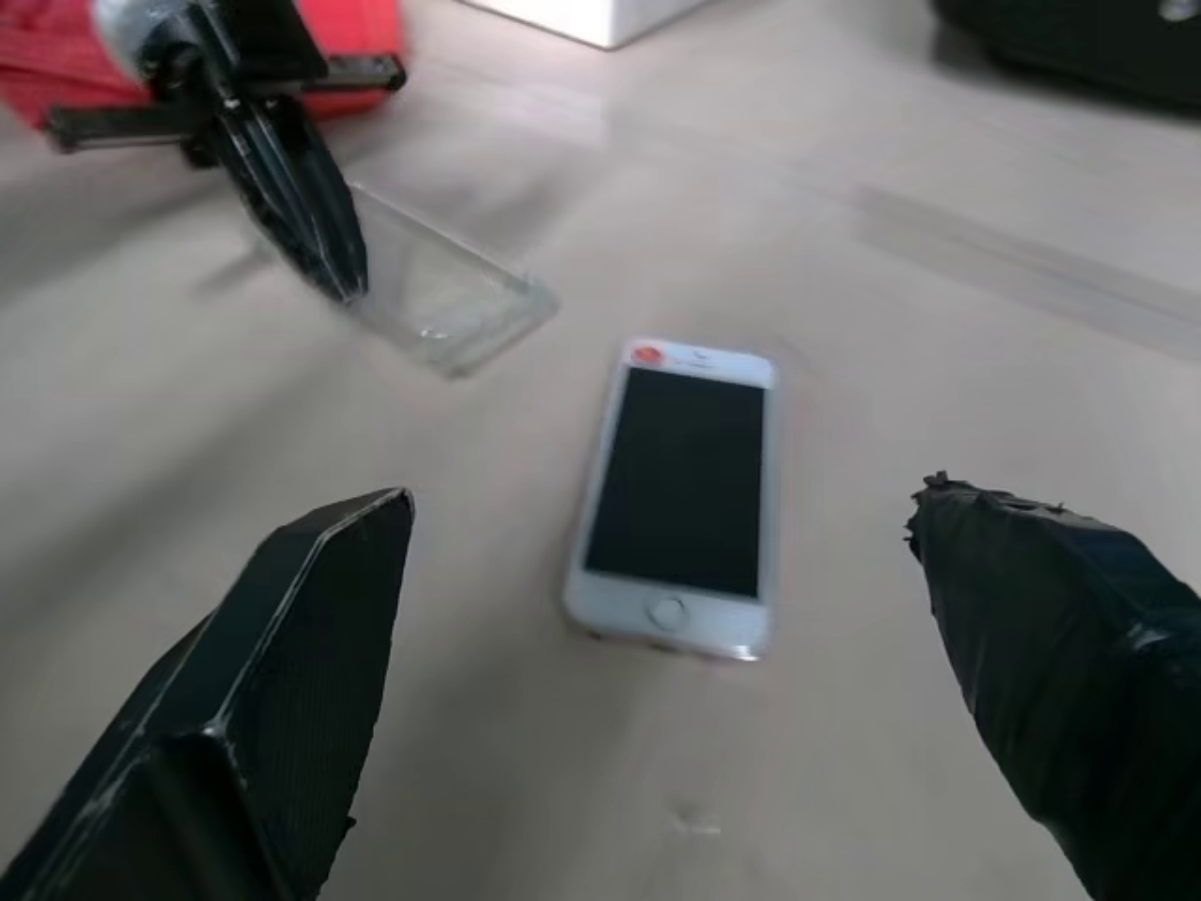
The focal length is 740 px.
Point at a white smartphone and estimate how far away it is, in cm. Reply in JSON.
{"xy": [672, 558], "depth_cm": 20.5}
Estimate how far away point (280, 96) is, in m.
0.276
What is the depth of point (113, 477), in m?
0.220
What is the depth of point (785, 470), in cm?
23.4
